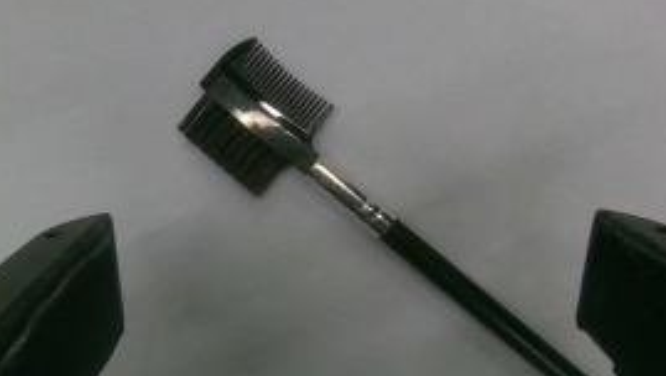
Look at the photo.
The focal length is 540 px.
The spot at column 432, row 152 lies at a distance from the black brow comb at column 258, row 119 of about 3.8 cm.
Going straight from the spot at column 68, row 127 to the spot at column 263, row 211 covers 4.7 cm.
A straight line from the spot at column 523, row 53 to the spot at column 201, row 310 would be 9.0 cm long.
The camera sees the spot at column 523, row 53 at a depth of 12.1 cm.
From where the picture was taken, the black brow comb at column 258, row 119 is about 11.2 cm away.
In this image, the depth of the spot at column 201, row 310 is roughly 11.6 cm.
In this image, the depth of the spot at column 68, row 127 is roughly 11.4 cm.
